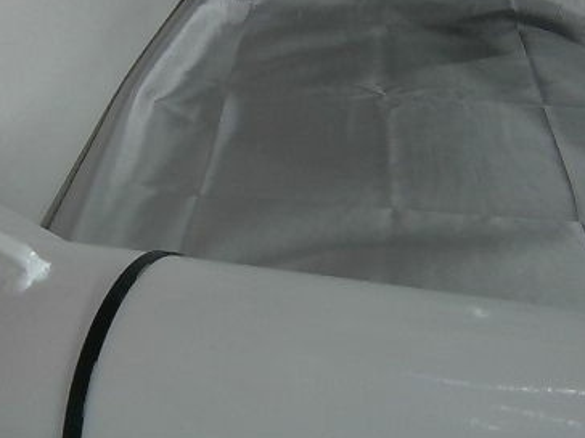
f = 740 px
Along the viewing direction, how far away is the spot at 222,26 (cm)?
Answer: 93.3
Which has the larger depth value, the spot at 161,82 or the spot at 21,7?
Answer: spot at 161,82
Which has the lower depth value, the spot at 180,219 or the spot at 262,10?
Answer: spot at 180,219
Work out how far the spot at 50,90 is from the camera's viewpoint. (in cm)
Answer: 62.0
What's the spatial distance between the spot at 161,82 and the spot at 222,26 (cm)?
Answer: 16.5
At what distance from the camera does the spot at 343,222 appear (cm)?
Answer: 69.0
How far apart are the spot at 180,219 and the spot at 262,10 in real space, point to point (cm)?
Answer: 42.9
